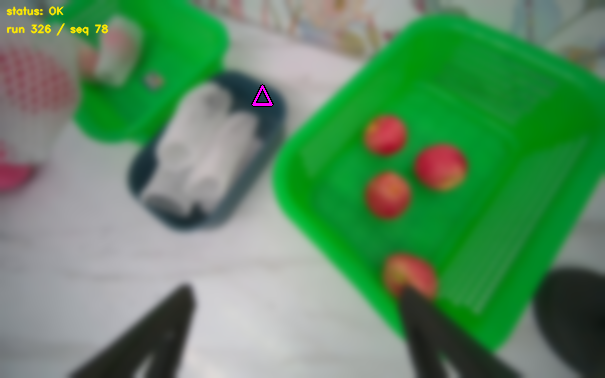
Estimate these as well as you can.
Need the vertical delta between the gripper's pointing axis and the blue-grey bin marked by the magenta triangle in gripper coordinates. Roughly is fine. 5 cm up
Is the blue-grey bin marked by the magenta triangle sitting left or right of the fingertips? left
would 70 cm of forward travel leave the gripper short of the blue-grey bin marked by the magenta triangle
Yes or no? no
